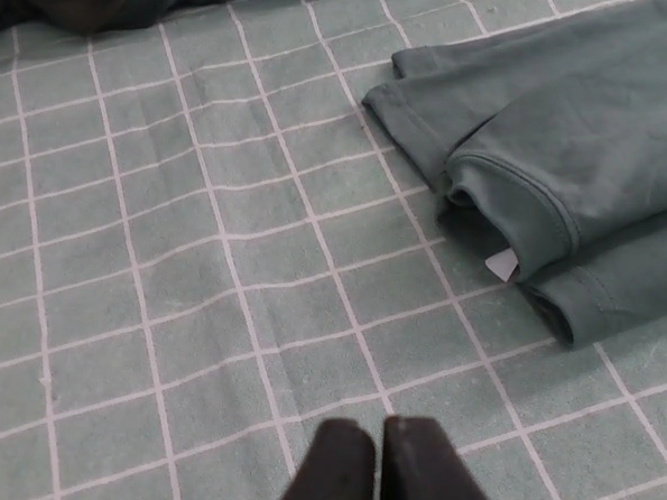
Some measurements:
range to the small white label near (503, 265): 17.6 inches
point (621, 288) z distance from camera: 16.6 inches
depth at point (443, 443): 4.1 inches
